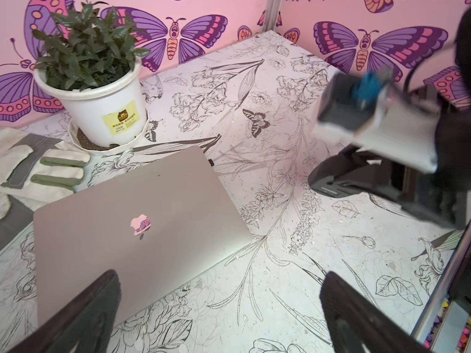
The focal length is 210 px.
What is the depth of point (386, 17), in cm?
52.4
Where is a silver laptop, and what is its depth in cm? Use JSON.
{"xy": [87, 242], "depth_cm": 32.4}
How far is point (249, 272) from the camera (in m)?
0.316
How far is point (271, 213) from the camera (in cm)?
37.0
